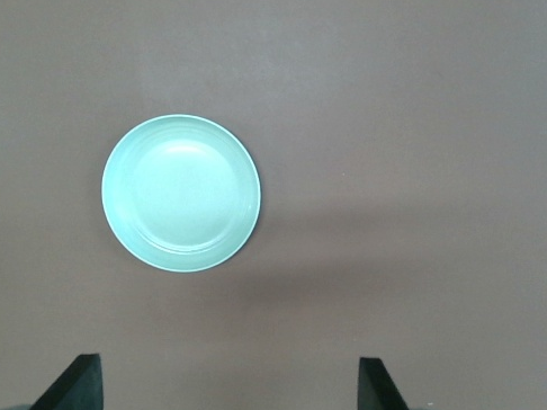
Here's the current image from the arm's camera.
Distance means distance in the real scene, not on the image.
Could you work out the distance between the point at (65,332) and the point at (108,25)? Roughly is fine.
about 0.41 m
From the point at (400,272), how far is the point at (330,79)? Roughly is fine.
about 0.27 m
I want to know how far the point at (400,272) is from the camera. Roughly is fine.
about 0.58 m
